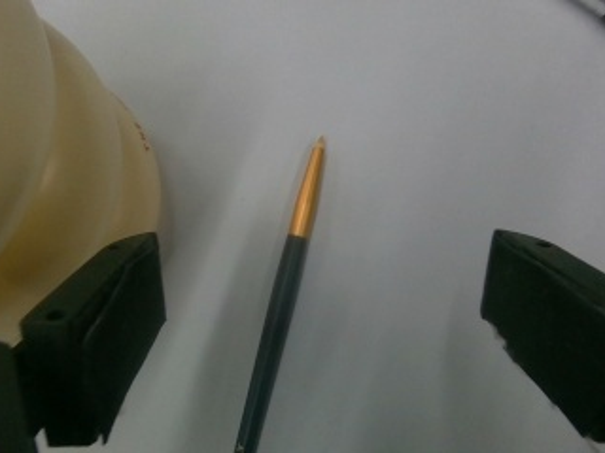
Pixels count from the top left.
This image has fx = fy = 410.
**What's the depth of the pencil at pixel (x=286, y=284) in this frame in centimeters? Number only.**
14.5

